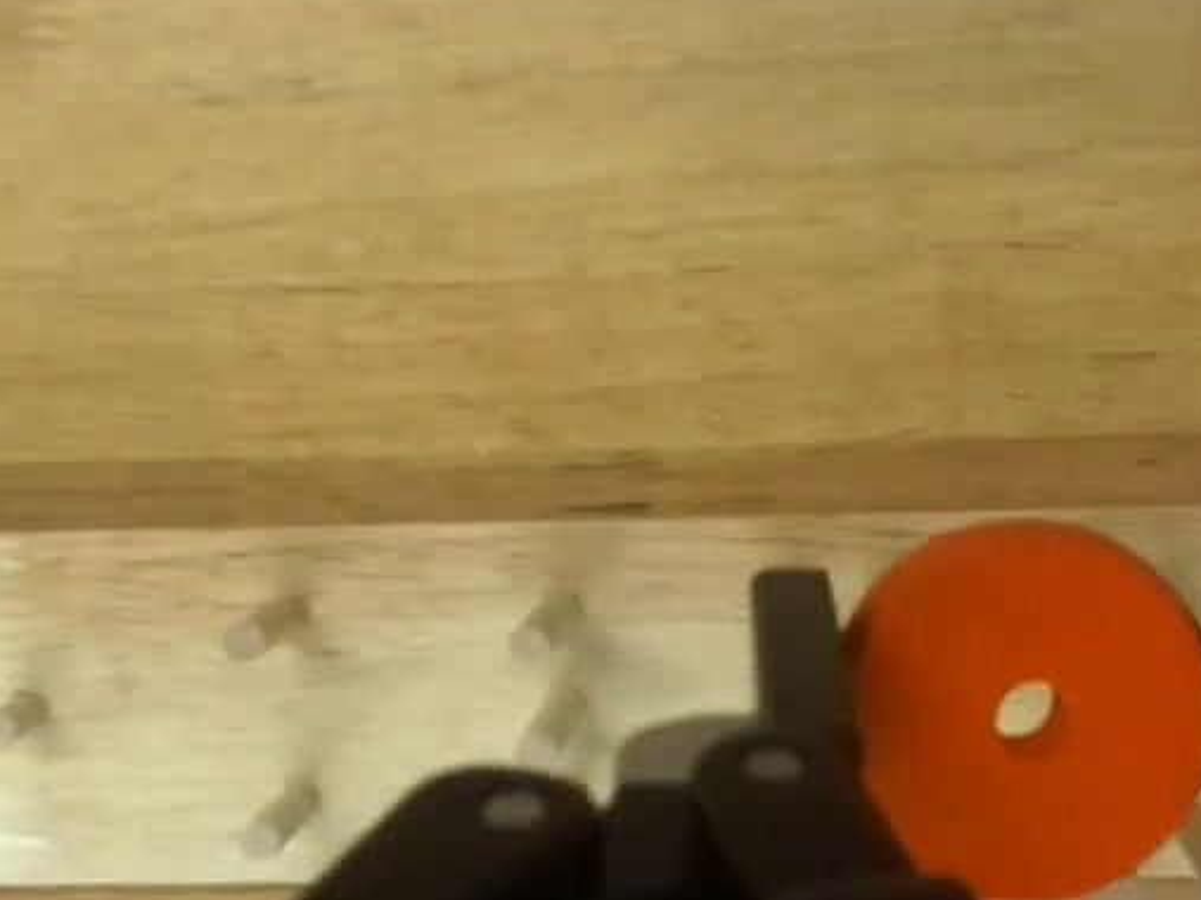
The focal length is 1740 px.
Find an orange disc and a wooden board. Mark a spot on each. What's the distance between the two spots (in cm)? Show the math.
Orange disc: pixel (1033, 685), depth: about 16.3 cm
Wooden board: pixel (74, 619), depth: about 25.7 cm
Gap in the image plane: about 12.4 cm
Depth gap = 25.7 - 16.3 = 9.4 cm
Distance = sqrt(gap in the image plane^2 + depth gap^2) = sqrt(12.4^2 + 9.4^2) = 15.6 cm
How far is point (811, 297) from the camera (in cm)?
25.6
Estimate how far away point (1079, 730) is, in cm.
16.2
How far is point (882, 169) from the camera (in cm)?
25.3
